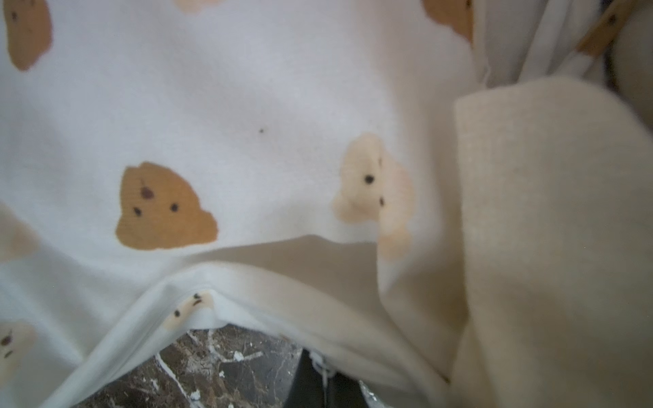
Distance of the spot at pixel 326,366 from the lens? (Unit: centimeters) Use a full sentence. The spot at pixel 326,366 has a depth from the camera of 7.1 cm.
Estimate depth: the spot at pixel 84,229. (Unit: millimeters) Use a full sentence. The spot at pixel 84,229 is at a depth of 108 mm.
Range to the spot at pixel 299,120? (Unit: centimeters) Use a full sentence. From the lens, the spot at pixel 299,120 is about 7.2 cm away.
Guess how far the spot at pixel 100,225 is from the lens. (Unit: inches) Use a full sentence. Along the camera's viewing axis, the spot at pixel 100,225 is 4.1 in out.
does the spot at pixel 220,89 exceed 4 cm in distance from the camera Yes.
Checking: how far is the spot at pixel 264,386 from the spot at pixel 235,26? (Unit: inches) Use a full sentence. The distance separating the spot at pixel 264,386 and the spot at pixel 235,26 is roughly 8.0 in.
